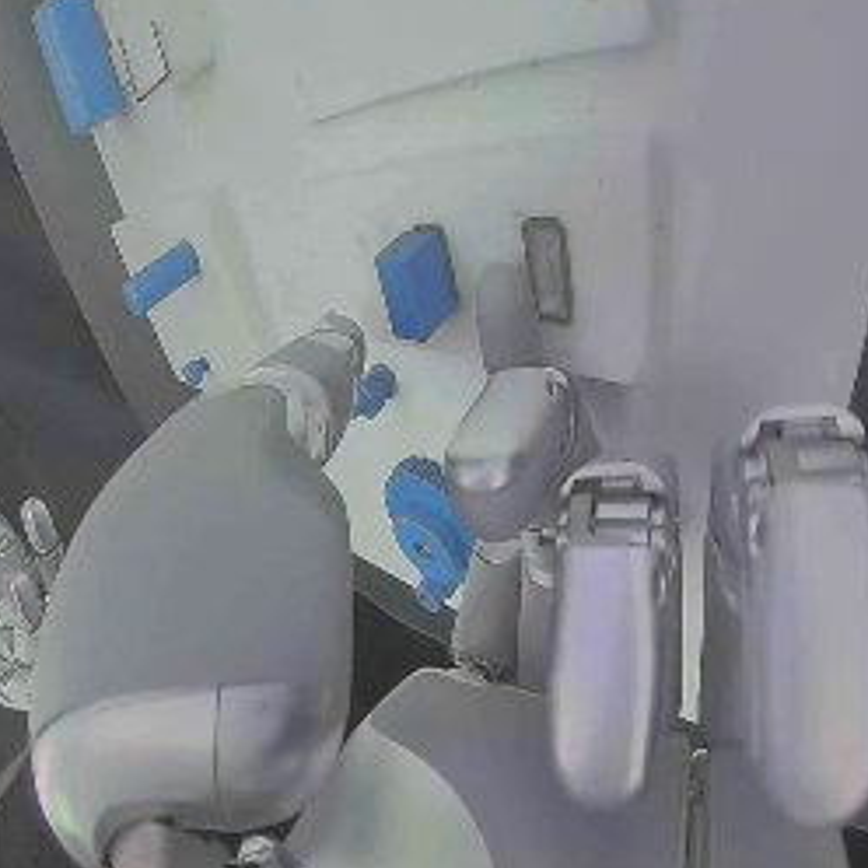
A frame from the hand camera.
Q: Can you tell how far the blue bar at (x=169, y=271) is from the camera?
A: The camera is 20.4 centimetres from the blue bar at (x=169, y=271).
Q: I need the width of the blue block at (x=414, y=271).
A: Somewhere near 2.1 centimetres.
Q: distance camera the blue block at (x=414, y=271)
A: Somewhere near 12.2 centimetres.
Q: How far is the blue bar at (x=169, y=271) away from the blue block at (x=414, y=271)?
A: Somewhere around 14.9 centimetres.
